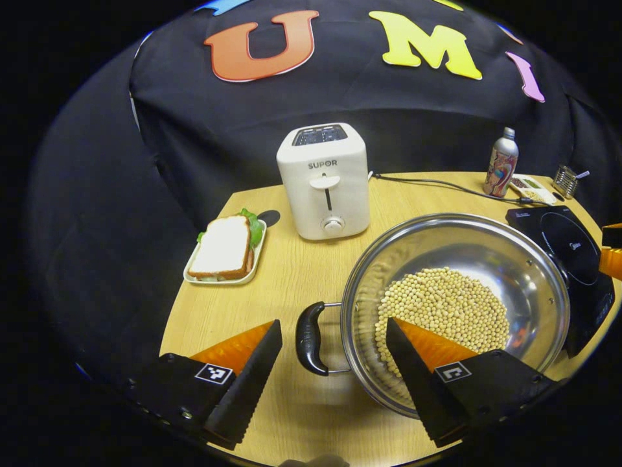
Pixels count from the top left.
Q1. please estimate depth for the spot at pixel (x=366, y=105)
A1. 410mm

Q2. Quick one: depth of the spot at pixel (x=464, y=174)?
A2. 406mm

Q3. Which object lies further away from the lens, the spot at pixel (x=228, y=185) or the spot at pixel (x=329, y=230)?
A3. the spot at pixel (x=228, y=185)

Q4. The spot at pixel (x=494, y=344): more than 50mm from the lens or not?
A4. yes

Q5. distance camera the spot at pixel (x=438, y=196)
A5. 356mm

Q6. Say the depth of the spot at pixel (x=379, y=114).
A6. 424mm

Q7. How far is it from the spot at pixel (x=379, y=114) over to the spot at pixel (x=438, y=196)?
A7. 284mm

